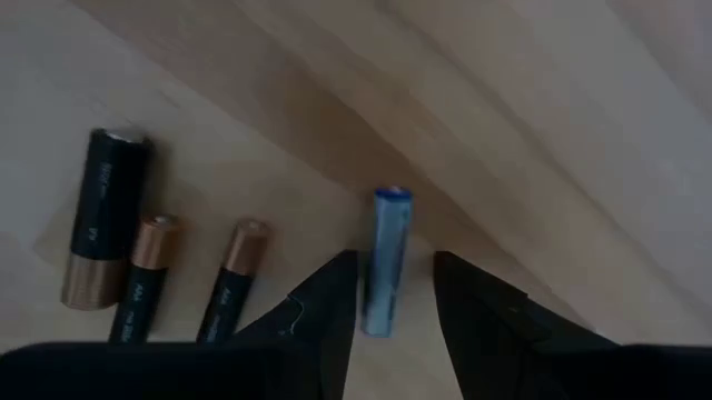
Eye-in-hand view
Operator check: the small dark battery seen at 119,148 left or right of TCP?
left
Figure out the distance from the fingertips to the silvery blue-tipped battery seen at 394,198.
2.3 centimetres
